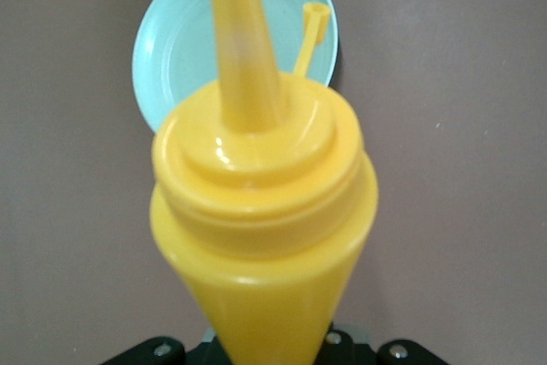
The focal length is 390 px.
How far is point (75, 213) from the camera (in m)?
0.395
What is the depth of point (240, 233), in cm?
6.5
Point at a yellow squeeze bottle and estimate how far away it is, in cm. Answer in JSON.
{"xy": [264, 200], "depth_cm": 6.5}
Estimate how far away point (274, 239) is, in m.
0.067
